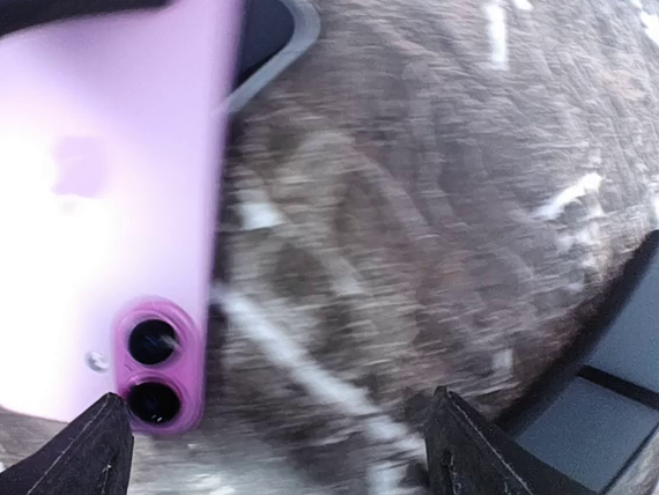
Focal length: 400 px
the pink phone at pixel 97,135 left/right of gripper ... left
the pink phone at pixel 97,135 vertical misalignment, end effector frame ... 7cm up
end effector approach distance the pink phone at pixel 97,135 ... 3cm
